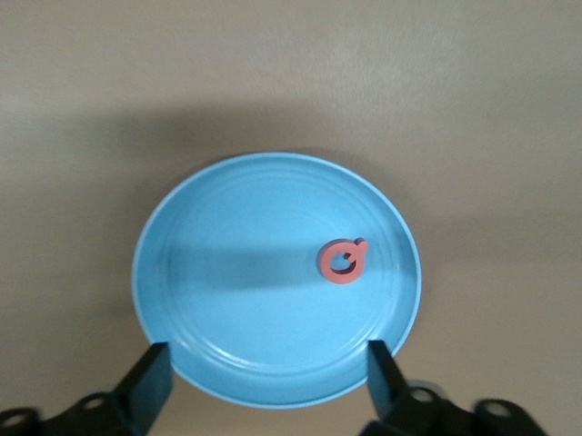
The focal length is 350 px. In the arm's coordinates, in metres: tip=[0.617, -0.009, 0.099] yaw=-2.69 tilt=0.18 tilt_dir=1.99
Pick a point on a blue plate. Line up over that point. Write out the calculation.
Blue plate: pixel (236, 272)
Spot straight below the gripper: (277, 262)
Error right in the image ≈ -0.029 m
Error up in the image ≈ -0.006 m
Image right, in the arm's axes = (cos(yaw), sin(yaw)) = (cos(-2.69), sin(-2.69)) = (-0.900, -0.436)
Image up, in the arm's axes = (-sin(yaw), cos(yaw)) = (0.436, -0.900)
Move = error right * image right + error up * image up = -0.029 * (-0.900, -0.436) + (-0.006) * (0.436, -0.900) = (0.023, 0.018) m
New position = tip + move = (0.617, -0.009) + (0.023, 0.018) = (0.640, 0.009) m
Distance to move = sqrt(0.023^2 + 0.018^2) = 0.029 m
Lined up to begin with (within 0.02 m)? 0.029 >= 0.02, so no
